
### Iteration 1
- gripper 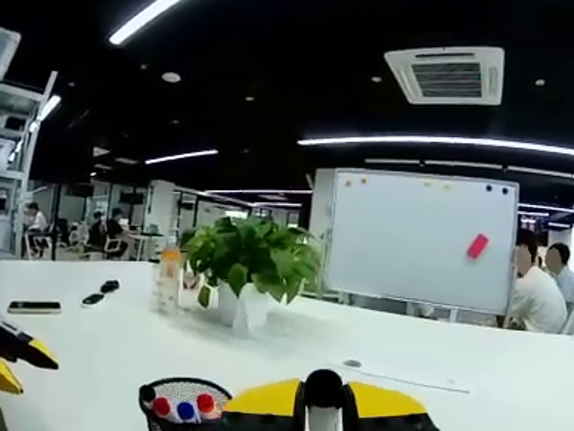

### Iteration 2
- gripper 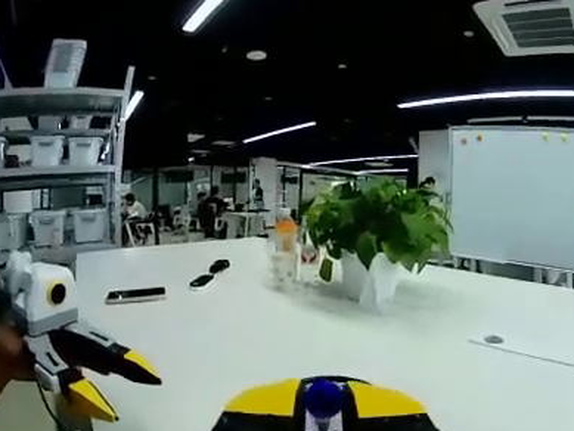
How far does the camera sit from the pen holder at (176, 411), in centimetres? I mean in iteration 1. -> Around 20 centimetres
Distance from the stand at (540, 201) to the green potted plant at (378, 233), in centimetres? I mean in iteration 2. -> Around 89 centimetres
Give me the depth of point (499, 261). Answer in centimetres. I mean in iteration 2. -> Around 111 centimetres
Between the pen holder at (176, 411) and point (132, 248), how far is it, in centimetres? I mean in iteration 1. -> Around 578 centimetres
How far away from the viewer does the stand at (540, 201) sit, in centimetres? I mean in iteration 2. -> Around 96 centimetres
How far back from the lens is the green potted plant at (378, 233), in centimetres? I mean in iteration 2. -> Around 65 centimetres
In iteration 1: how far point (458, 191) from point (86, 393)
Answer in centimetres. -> Around 146 centimetres
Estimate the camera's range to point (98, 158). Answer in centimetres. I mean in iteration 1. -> Around 522 centimetres
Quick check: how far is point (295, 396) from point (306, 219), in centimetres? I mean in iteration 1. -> Around 481 centimetres
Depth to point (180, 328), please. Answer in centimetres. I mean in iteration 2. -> Around 56 centimetres
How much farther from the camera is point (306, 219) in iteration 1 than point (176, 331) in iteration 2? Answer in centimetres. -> 435 centimetres
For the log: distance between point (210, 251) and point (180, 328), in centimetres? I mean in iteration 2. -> Around 99 centimetres
